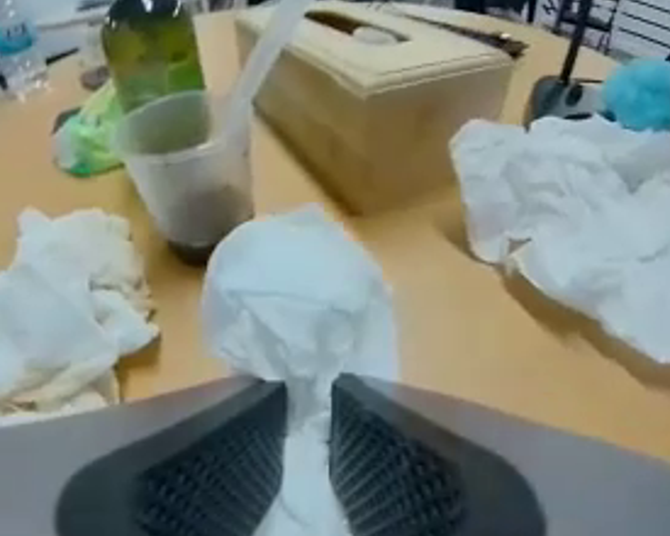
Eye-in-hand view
Is the dark green bottle seen at [152, 42] less than 4.6 inches away from where the picture was taken? True or false?
False
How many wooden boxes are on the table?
There is one wooden box on the table.
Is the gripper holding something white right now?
Yes, a crumpled white piece is pinched between its jaws.
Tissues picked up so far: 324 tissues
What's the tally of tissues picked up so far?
324 tissues
Tell me if the point at [257, 149] is nearer to the camera than 6 inches. True or false?
False
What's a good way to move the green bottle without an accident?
Grip it firmly around the body and keep it upright so it doesn't tip over or break.
